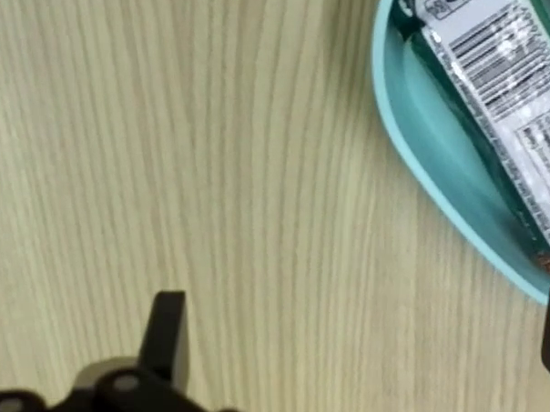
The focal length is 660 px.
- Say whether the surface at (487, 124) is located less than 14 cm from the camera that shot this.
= no
